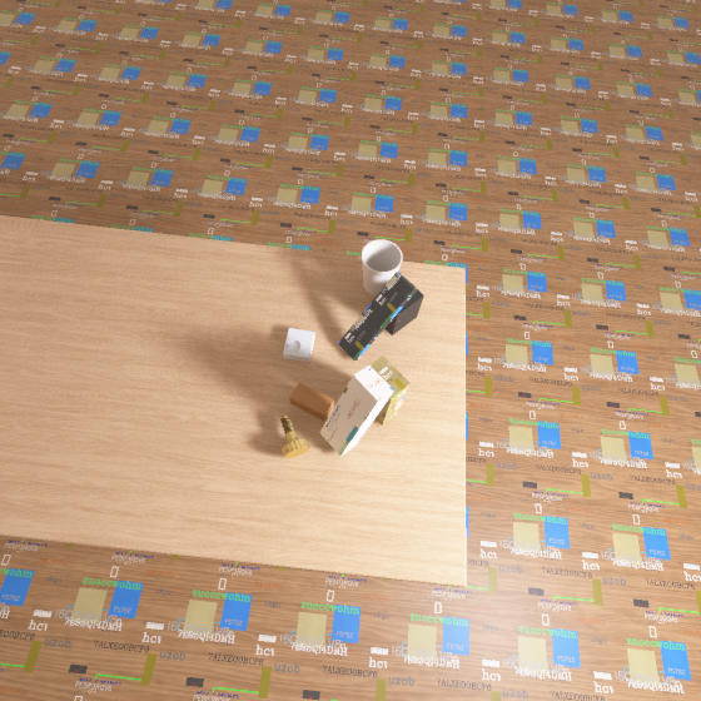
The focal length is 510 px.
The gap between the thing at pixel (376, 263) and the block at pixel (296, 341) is 15.7 centimetres.
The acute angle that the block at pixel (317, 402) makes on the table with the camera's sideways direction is 27°.
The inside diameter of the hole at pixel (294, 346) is 2.7 centimetres.
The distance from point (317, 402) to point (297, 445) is 9.4 centimetres.
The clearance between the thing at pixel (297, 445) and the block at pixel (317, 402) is 2.9 centimetres.
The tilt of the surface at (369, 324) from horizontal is 43°.
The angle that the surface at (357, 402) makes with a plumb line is 24°.
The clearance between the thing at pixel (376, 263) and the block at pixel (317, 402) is 26.3 centimetres.
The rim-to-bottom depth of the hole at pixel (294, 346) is 0.6 centimetres.
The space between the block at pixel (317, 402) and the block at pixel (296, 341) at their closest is 6.1 centimetres.
